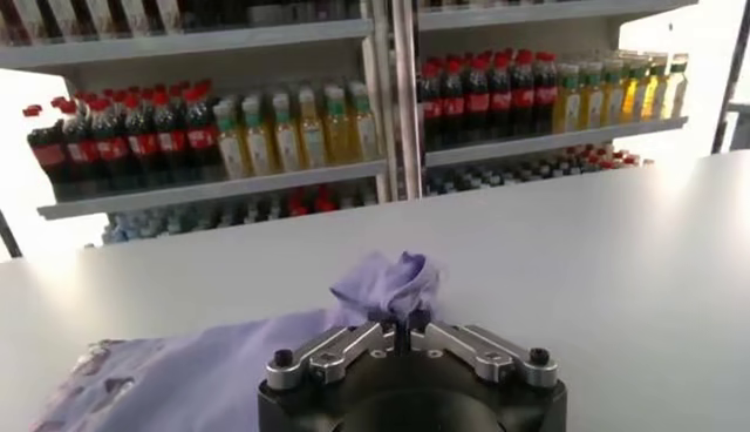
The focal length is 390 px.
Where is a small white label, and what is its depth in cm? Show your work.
Position in the image: (227, 144)
Endpoints: (227, 136), (236, 177)
Span in pixels = √((236 - 227)² + (177 - 136)²) = 42 px
Real span ≈ 10.8 cm
Depth = focal length × real span / span in pixels = 390 × 10.8 / 42 = 100.3 cm
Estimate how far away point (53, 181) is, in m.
0.958
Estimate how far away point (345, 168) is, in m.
1.051
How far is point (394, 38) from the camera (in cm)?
88.3
